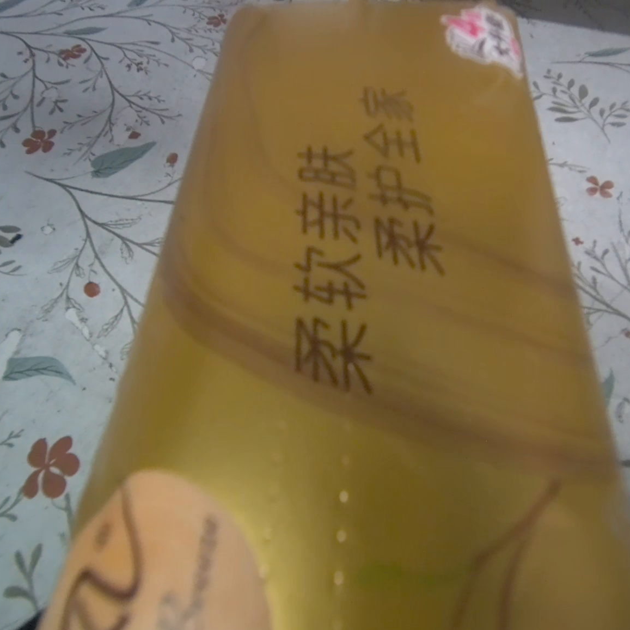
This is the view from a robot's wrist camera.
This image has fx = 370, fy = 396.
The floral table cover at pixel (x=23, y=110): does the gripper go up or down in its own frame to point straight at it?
up
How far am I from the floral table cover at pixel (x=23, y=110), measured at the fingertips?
around 27.5 cm
